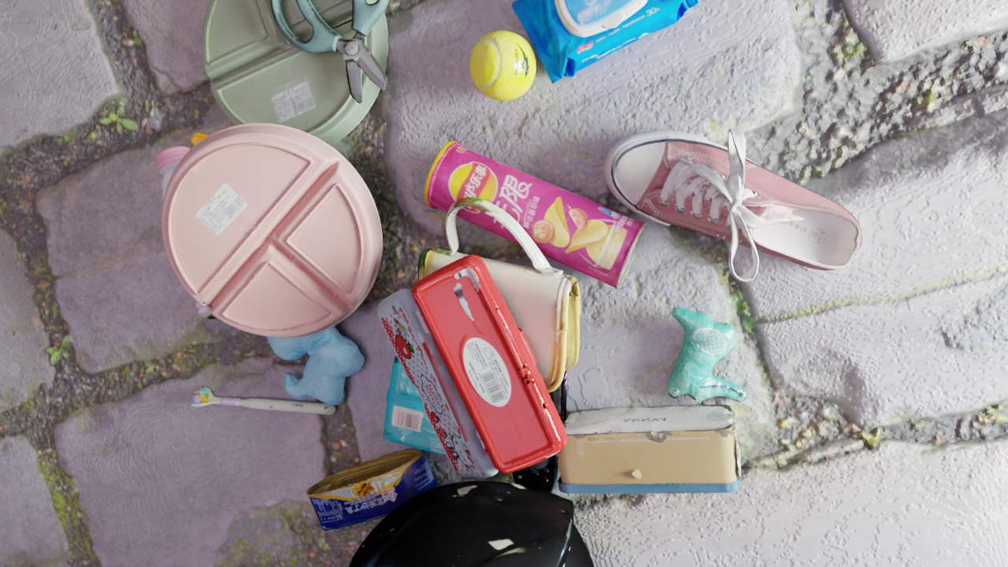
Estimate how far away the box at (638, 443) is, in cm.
69.5
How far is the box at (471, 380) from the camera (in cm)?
68.8
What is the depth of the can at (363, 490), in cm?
79.6
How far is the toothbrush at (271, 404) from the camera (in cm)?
85.7
